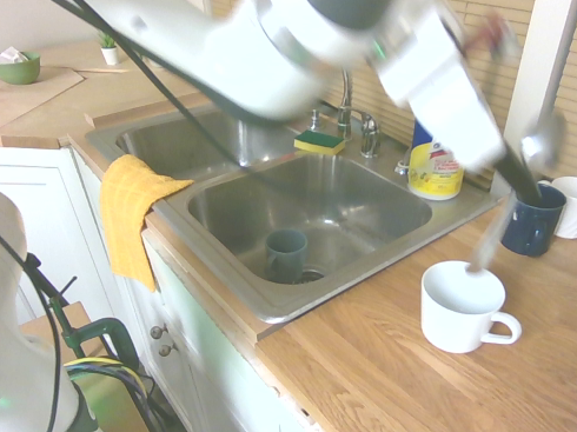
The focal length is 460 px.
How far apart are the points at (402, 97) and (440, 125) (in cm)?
4.0
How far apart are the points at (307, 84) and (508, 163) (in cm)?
21.8
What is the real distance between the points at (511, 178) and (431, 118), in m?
0.148
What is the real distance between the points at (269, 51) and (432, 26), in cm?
12.7
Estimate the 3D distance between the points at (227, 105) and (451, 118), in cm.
18.9
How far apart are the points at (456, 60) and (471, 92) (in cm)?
2.9
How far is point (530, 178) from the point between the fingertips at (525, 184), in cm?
1.3
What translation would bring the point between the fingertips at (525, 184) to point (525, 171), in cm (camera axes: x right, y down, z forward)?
-0.8, -1.1, -1.7
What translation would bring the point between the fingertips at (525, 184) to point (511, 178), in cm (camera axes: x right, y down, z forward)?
-1.9, -0.5, -1.1
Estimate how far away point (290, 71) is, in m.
0.359
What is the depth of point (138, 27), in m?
0.348
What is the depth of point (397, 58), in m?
0.369
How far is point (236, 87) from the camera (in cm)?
38.5
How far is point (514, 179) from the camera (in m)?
0.470
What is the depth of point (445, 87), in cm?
35.8
